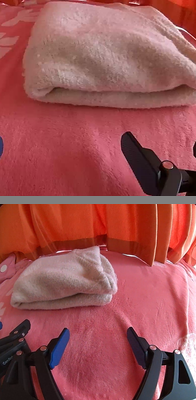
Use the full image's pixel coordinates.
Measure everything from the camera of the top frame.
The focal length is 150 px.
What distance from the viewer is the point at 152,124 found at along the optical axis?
0.16m

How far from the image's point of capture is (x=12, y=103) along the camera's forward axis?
0.471 feet

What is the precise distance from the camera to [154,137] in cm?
14.8

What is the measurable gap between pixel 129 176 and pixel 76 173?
4.5 cm

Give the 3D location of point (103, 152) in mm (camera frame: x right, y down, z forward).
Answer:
(6, 47, 128)

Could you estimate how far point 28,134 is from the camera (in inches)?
4.95

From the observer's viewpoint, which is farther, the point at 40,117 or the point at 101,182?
the point at 40,117

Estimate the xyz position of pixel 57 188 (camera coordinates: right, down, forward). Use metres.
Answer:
(-0.027, 0.070, 0.100)

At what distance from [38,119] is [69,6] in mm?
152

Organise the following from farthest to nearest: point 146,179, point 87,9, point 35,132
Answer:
point 87,9
point 35,132
point 146,179

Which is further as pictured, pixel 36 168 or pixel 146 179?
pixel 36 168

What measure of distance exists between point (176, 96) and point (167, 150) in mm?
61

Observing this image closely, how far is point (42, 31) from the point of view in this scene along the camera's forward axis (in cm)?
12.8

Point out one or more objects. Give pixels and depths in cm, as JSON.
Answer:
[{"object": "pink blanket", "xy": [61, 152], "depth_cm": 12.1}, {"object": "cream fleece garment", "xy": [111, 55], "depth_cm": 13.1}]

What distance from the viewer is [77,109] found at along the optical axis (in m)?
0.15

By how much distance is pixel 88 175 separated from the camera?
112mm

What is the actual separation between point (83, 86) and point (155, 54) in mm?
77

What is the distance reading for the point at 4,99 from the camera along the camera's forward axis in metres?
0.14
